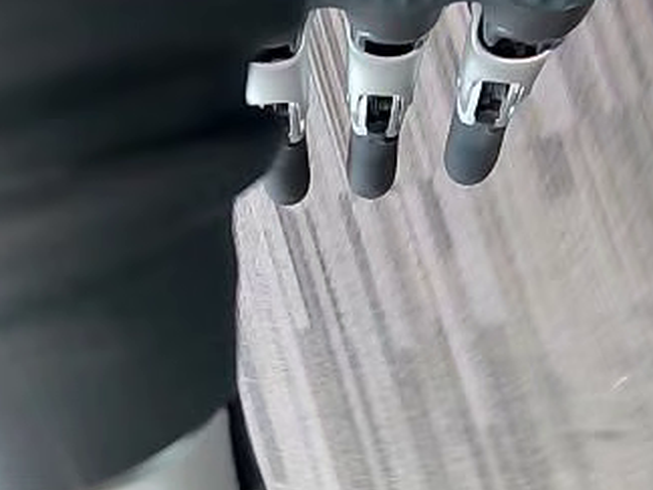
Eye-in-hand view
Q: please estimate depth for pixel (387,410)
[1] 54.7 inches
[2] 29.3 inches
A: 2
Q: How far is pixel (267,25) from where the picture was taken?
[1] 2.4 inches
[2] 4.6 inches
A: 1
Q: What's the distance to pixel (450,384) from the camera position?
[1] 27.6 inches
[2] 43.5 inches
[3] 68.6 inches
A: 1
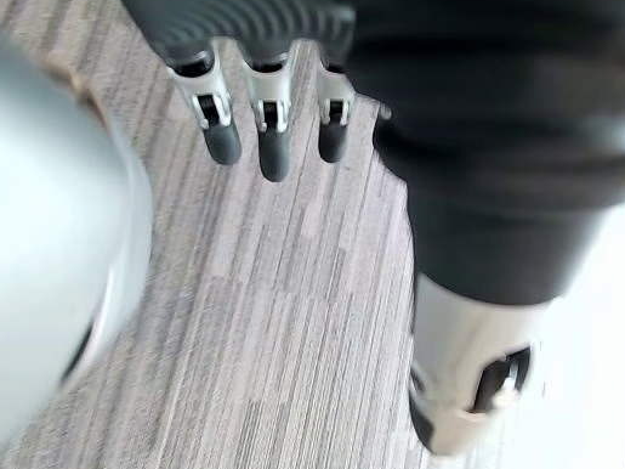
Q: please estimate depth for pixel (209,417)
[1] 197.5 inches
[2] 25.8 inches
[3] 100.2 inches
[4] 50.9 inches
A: 2
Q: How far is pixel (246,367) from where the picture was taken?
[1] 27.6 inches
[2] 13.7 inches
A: 1
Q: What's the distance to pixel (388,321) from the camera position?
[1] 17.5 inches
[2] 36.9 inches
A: 2
